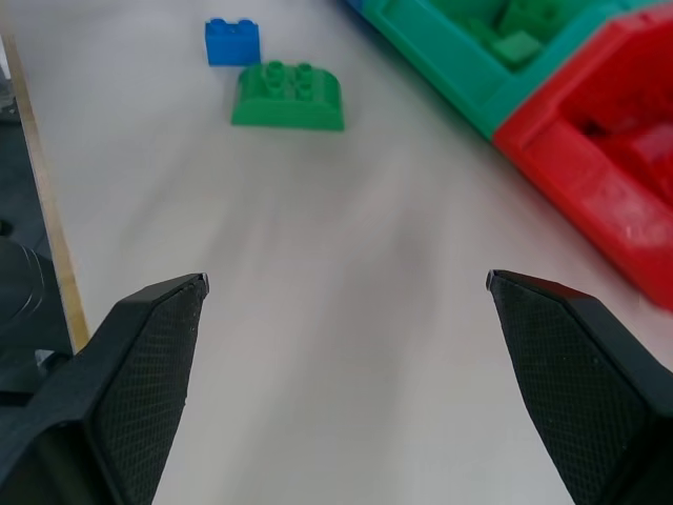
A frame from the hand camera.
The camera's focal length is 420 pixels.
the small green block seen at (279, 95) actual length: 6 cm
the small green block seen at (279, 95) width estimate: 3 cm
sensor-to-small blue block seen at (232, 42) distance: 24 cm
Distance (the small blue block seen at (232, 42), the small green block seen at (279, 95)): 6 cm
